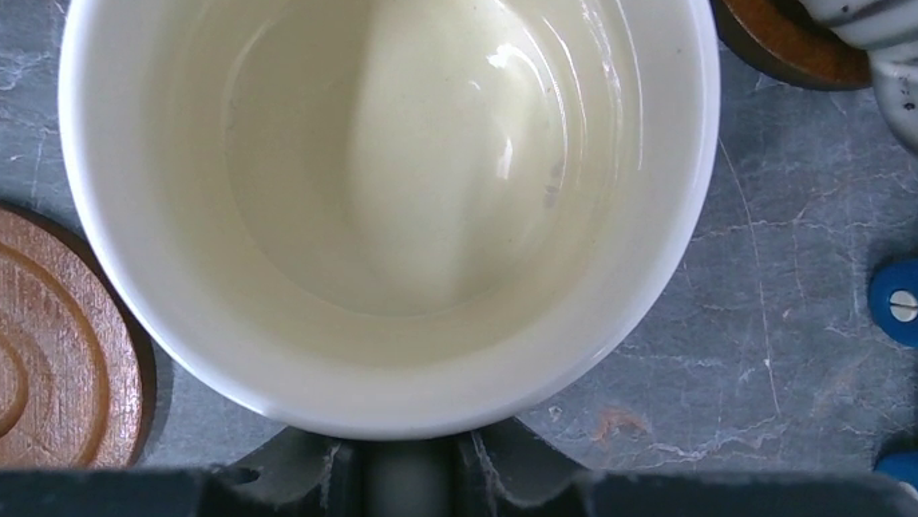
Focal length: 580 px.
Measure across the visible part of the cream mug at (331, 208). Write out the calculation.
Physical span ≈ 8.7 cm
Opposite edges: (78, 208), (700, 208)
Span in the image = 700 - 78 = 622 px
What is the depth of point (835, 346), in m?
0.191
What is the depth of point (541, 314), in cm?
9.6
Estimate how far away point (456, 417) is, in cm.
8.7
